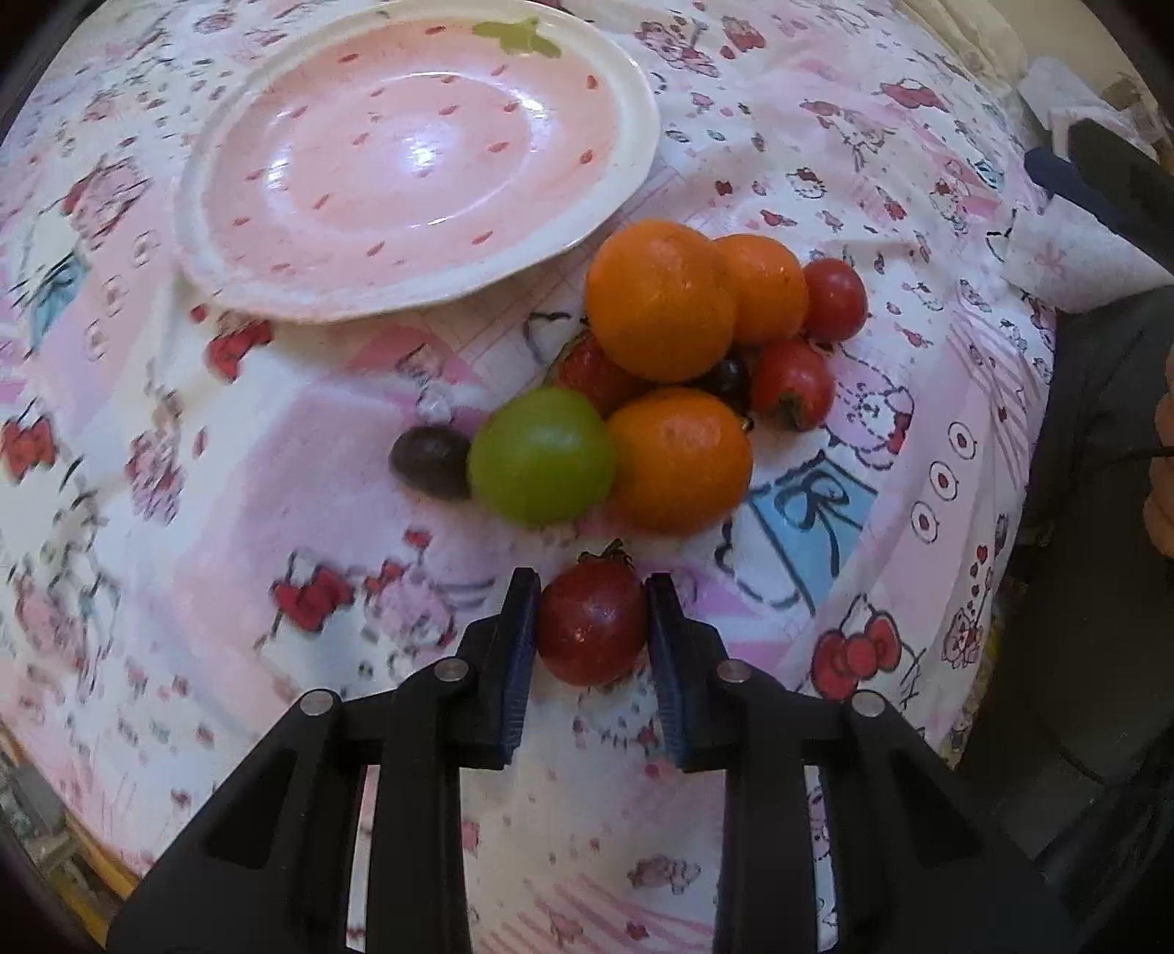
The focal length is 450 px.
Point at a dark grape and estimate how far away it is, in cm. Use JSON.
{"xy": [431, 461], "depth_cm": 11.9}
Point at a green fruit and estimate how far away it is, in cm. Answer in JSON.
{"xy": [541, 456], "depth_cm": 9.3}
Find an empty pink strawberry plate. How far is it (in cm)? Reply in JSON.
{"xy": [638, 147], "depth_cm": 13.4}
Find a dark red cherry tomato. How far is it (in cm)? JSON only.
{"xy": [593, 624], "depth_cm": 9.8}
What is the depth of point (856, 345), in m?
0.156
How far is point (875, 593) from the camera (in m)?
0.136
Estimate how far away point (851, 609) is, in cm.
13.1
